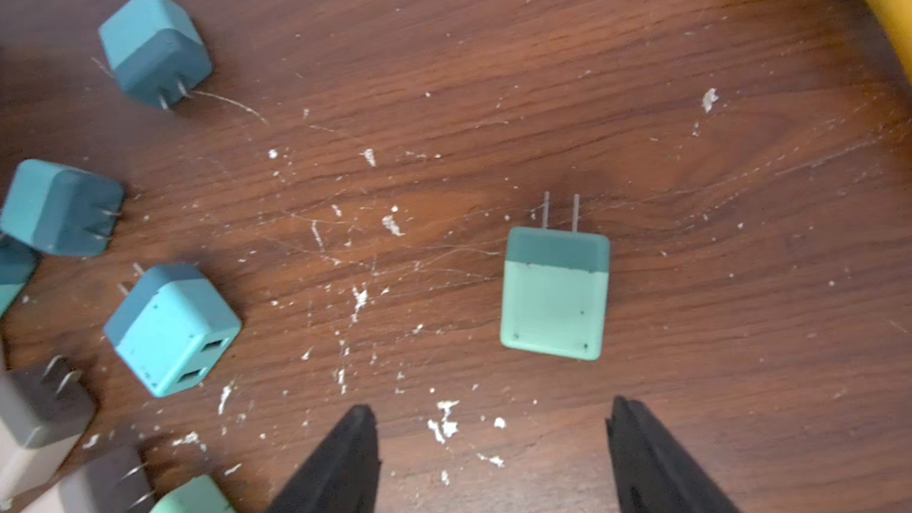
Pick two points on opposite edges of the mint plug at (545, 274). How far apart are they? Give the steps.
Real size ≈ 4.2 cm
Endpoints: (504, 270), (608, 280)
Apparent size = √((608 − 504)² + (280 − 270)²) = 104 px
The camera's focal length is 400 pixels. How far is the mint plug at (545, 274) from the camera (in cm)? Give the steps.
Distance from the camera = focal length × real size ÷ apparent size = 400 × 4.2 ÷ 104 = 16.2 cm
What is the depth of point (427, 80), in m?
0.225
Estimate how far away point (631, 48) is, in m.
0.205
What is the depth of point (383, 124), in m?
0.225
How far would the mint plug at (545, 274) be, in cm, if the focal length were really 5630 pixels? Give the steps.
Distance from the camera = focal length × real size ÷ apparent size = 5630 × 4.2 ÷ 104 = 227.4 cm
